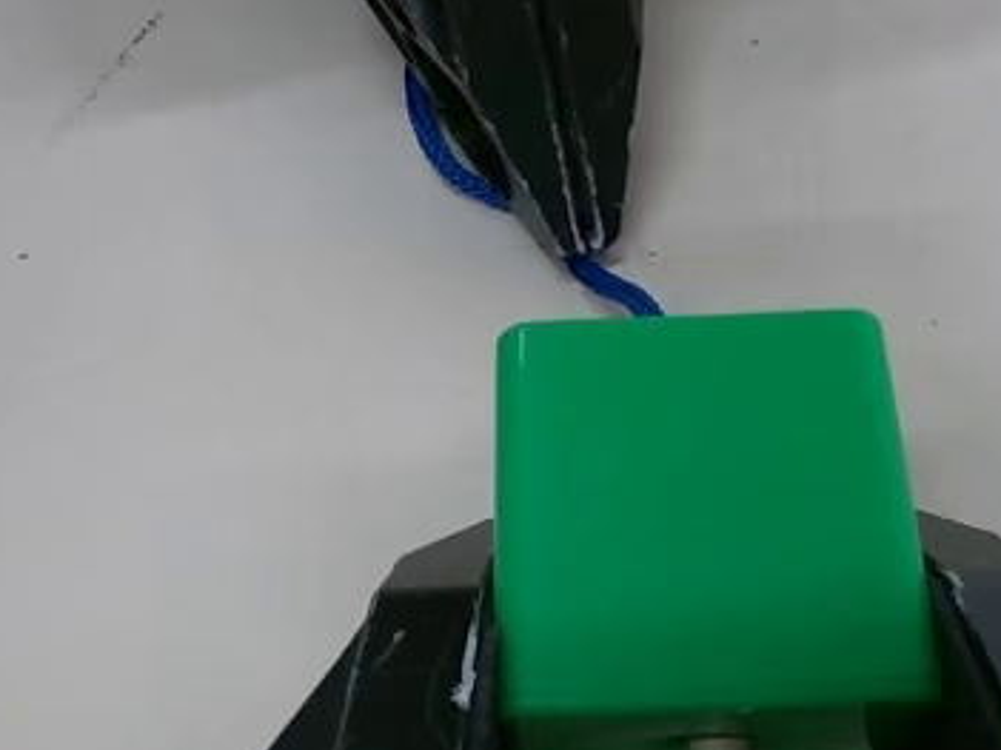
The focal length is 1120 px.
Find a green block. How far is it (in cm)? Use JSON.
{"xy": [705, 528], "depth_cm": 7.3}
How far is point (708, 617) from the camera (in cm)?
7.1
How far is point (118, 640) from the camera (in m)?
0.103
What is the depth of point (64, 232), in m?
0.122
